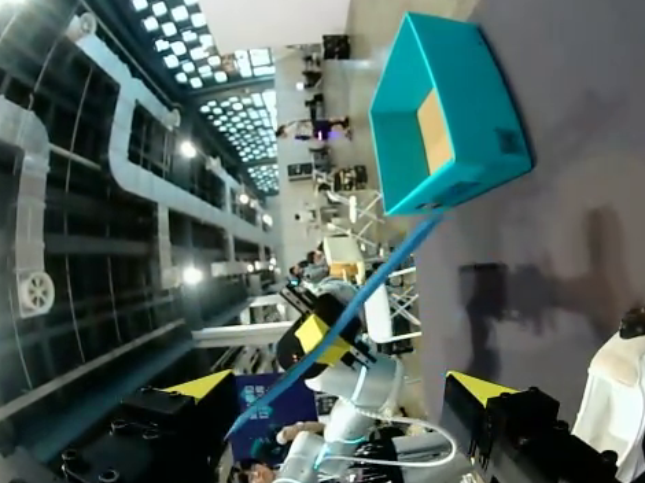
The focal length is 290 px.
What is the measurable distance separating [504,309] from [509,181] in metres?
0.225

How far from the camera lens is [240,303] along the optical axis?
769.5 cm

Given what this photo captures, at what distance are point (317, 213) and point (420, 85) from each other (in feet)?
20.868

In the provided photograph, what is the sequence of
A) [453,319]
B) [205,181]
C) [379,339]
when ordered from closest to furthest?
[453,319] < [379,339] < [205,181]

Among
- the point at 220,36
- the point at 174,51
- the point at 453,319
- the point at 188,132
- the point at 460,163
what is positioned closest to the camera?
the point at 460,163

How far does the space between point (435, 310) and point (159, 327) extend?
6.723 m

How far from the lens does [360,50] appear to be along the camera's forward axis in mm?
3923

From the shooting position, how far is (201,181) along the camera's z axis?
7392 millimetres

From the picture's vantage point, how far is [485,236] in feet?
1.606

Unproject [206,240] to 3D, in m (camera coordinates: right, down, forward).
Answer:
(-3.178, -0.071, 7.494)

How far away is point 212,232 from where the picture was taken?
24.932 feet

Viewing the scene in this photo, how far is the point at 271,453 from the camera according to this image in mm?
1525

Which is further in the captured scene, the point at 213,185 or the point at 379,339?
the point at 213,185

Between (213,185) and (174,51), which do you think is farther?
(213,185)

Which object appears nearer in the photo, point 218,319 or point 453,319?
point 453,319

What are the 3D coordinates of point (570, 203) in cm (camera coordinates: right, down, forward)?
(31.2, -5.9, 26.7)

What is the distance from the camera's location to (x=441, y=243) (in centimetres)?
69.2

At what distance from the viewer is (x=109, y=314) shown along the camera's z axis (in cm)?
451.0

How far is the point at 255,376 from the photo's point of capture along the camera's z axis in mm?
1754

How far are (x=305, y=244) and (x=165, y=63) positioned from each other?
603.8 cm

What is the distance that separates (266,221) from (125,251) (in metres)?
3.917

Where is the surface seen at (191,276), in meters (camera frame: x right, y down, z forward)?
(-3.384, 0.829, 6.872)

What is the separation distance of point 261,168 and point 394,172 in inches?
297.24
